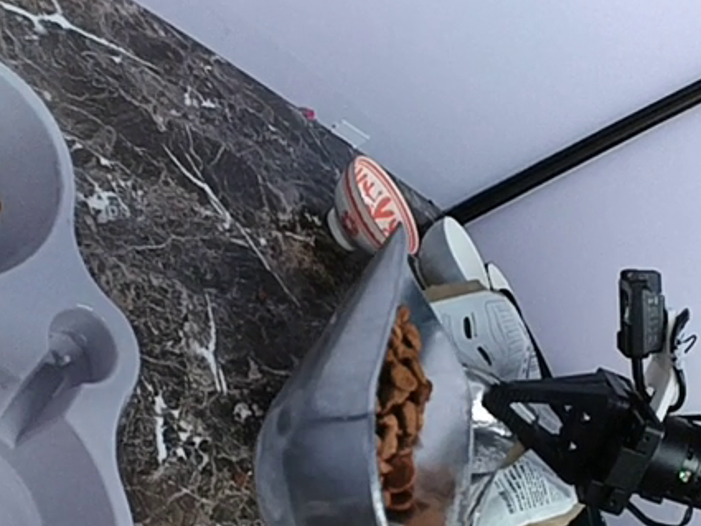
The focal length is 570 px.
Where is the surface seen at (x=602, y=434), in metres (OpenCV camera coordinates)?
(0.155, 0.105, 0.313)

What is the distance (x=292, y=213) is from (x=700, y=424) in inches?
15.31

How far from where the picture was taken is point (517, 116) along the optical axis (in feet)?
2.777

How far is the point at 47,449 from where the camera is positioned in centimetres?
19.6

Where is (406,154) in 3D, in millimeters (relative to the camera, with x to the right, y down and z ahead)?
(85, -168, 862)

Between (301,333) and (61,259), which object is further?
(301,333)

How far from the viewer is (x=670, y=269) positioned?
0.831m

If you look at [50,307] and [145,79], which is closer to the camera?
[50,307]

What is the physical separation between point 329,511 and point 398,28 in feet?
2.067

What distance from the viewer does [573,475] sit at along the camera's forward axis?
32.0cm

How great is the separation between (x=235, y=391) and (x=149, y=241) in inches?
4.41

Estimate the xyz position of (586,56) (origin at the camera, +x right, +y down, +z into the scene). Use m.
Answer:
(0.338, -0.309, 0.745)

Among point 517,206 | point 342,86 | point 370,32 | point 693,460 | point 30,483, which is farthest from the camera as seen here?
point 517,206

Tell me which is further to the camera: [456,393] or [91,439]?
[91,439]

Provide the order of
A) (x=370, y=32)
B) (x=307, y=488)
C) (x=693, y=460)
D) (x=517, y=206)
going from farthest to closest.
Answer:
(x=517, y=206)
(x=370, y=32)
(x=693, y=460)
(x=307, y=488)

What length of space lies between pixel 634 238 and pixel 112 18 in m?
0.837

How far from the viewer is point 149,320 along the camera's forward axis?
323mm

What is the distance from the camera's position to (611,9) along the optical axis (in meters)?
0.664

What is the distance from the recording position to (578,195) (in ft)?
3.142

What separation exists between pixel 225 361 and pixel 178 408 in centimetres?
5.8

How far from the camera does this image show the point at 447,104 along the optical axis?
0.779 m

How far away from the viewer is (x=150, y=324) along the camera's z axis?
1.058ft

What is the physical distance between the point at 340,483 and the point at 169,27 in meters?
0.514
